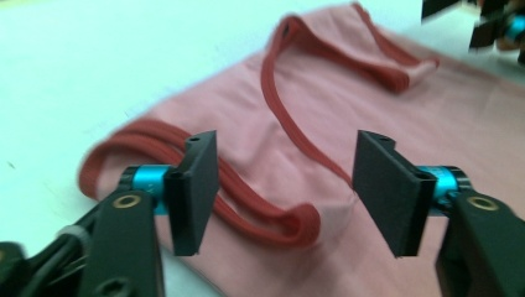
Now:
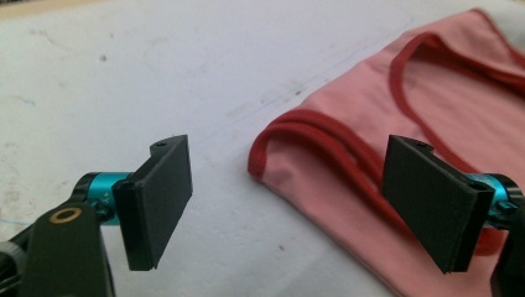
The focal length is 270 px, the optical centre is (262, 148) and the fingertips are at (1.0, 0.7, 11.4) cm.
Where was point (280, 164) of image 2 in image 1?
[113, 180]
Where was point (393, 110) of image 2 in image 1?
[259, 105]
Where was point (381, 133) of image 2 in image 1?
[232, 132]
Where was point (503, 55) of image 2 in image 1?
[370, 43]
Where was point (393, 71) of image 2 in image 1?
[264, 64]
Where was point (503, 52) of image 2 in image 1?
[370, 41]
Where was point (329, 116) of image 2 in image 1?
[169, 123]
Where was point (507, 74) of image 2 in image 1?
[371, 60]
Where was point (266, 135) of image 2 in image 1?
[101, 151]
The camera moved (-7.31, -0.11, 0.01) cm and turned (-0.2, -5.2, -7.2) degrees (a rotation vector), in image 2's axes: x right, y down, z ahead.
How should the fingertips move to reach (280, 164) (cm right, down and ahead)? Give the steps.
Match in image 1: (113, 180)
Lens distortion: small
Corrected for the turn = (113, 180) rotated by (0.2, 5.2, 7.2) degrees = (141, 161)
Disparity in x = 141 − 280 = -139 px
Pixels from centre = 141 − 262 = -121 px
Depth = (focal length × move right − pixels from centre × move ahead) / disparity = (270 × (-7.31) − (-121) × 0.01) / (-139) = (-1973.7 − (-1.21)) / (-139) = -1972.49 / (-139) = 14.2 cm
Right of the camera = (x − centre x) × depth / focal length = (280 − 262) × 14.2 / 270 = 0.9 cm
Down from the camera = (y − centre y) × depth / focal length = (164 − 148) × 14.2 / 270 = 0.8 cm
Offset = (right, down, depth) − fingertips = (0.9, 0.8, 14.2) − (1.0, 0.7, 11.4) = (-0.1, 0.1, 2.8) cm
Between the fingers? no
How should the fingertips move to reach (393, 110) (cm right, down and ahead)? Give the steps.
Match in image 1: (259, 105)
Lens distortion: small
Corrected for the turn = (259, 105) rotated by (0.2, 5.2, 7.2) degrees = (289, 105)
Disparity in x = 289 − 393 = -104 px
Pixels from centre = 289 − 262 = 27 px
Depth = (focal length × move right − pixels from centre × move ahead) / disparity = (270 × (-7.31) − 27 × 0.01) / (-104) = (-1973.7 − 0.27) / (-104) = -1973.97 / (-104) = 19.0 cm
Right of the camera = (x − centre x) × depth / focal length = (393 − 262) × 19.0 / 270 = 9.2 cm
Down from the camera = (y − centre y) × depth / focal length = (110 − 148) × 19.0 / 270 = -2.7 cm
Offset = (right, down, depth) − fingertips = (9.2, -2.7, 19.0) − (1.0, 0.7, 11.4) = (8.2, -3.4, 7.6) cm
Between the fingers? no
